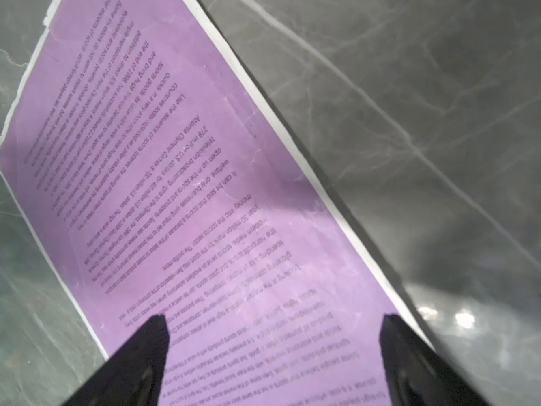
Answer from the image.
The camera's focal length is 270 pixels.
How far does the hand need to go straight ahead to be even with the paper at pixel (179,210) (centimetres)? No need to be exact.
Counting only the direction the gripper points, the paper is ahead of the jaw tips by 7 centimeters.

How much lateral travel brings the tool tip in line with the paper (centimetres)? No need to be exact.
Lining my fingers up with the paper takes a sideways move of 5 centimeters to the left.

